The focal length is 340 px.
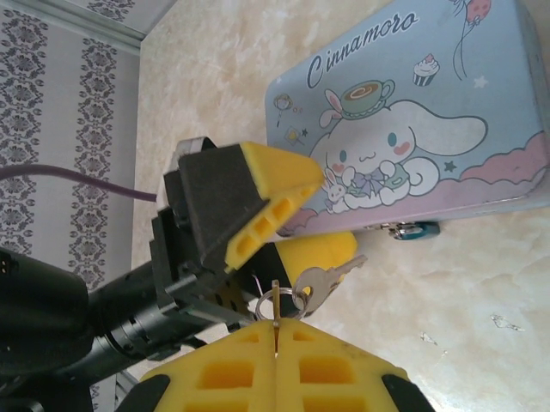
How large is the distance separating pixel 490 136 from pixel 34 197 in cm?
74.7

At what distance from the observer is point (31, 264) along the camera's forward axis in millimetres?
167

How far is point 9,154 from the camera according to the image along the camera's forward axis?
623 millimetres

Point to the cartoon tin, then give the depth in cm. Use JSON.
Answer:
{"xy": [412, 112], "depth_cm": 18.5}

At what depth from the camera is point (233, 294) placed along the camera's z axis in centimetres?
19.1

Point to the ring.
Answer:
(260, 314)

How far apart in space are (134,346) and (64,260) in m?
0.58

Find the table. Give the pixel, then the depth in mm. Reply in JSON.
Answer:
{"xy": [481, 300], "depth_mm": 219}

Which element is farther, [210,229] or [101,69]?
[101,69]

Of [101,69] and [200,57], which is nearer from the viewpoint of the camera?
[200,57]

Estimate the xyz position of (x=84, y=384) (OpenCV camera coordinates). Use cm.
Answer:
(-12.0, 11.0, 21.1)

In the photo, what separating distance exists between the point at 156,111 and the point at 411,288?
22.52 inches

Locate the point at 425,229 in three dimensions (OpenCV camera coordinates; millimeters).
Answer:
(104, 14, 233)

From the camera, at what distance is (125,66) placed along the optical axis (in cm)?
77.5

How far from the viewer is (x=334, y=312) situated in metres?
0.31

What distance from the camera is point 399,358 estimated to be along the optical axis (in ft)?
0.85

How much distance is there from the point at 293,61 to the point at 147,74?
0.46m

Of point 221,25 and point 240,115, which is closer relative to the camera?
point 240,115

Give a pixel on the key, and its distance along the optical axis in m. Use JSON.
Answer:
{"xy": [331, 276], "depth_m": 0.238}

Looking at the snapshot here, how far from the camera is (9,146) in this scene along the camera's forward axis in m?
0.62

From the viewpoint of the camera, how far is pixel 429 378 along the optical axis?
241 mm
